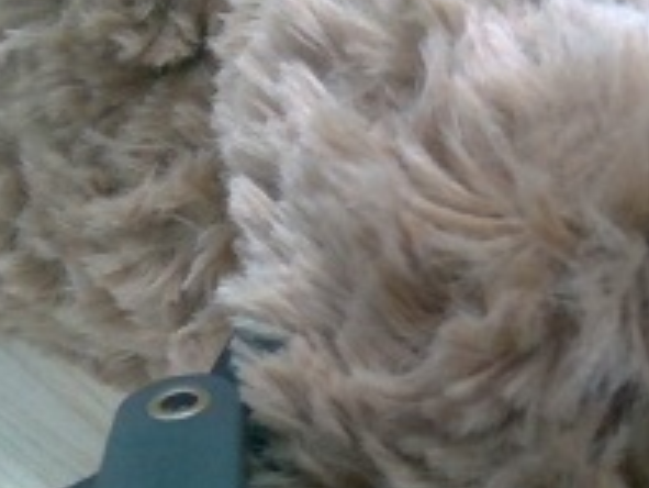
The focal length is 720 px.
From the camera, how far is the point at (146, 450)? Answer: 2.7 inches.
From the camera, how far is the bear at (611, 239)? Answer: 2.4 inches.
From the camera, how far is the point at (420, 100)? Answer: 2.8 inches.
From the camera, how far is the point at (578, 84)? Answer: 2.5 inches.
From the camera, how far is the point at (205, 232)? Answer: 4.6 inches.
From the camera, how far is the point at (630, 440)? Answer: 2.4 inches.
